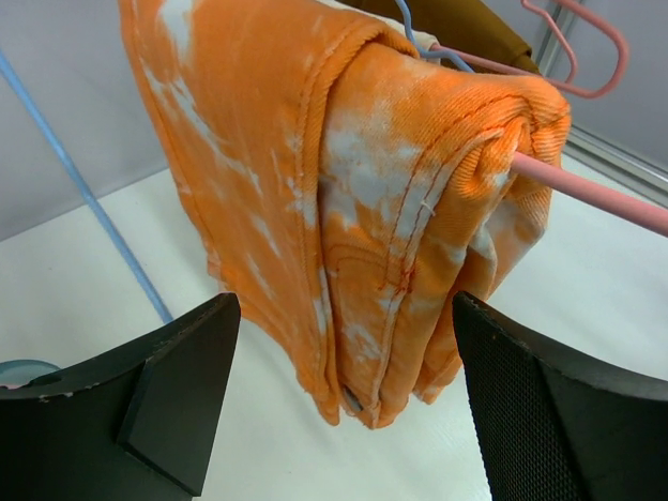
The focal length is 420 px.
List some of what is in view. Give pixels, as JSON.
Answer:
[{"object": "pink bar", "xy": [602, 195]}]

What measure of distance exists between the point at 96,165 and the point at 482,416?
661 mm

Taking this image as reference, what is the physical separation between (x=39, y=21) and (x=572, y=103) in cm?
80.5

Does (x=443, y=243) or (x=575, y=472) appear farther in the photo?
(x=443, y=243)

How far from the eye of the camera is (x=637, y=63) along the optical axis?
63.0cm

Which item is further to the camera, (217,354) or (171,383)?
(217,354)

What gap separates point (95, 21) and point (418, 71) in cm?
55.0

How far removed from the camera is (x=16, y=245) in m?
0.581

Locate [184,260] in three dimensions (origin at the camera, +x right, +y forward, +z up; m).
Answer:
(-0.201, 0.565, -0.014)

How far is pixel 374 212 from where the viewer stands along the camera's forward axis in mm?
129

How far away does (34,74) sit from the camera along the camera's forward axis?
500mm

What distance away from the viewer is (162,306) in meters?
0.519

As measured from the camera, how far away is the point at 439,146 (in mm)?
102

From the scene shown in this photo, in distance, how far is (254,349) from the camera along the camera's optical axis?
19.12 inches

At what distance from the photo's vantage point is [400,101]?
111 millimetres

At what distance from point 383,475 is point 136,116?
57.2 cm

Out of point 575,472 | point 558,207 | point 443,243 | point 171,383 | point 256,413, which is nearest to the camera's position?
point 575,472

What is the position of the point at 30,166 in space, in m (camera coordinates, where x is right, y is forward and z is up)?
(-0.410, 0.564, 0.114)
